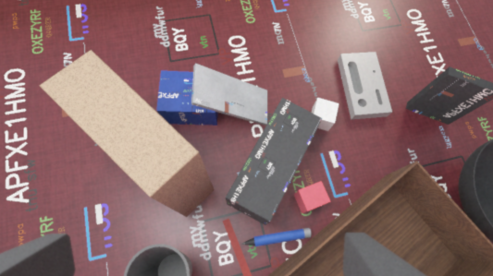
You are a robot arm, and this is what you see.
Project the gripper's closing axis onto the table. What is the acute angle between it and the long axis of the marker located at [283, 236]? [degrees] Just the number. 9
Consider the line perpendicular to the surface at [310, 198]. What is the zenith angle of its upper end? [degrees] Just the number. 0
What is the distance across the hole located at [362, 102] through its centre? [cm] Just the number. 1.6
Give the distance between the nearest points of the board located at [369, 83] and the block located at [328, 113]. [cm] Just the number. 3.2
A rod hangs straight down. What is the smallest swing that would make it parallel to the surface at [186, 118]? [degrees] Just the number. 0
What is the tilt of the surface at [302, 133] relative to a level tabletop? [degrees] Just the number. 0
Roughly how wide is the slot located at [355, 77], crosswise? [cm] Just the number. 1.7
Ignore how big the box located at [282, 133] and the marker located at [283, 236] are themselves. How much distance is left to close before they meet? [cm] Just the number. 1.4
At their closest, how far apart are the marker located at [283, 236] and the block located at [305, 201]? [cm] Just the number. 2.3
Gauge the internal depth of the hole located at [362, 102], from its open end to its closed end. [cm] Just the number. 1.7
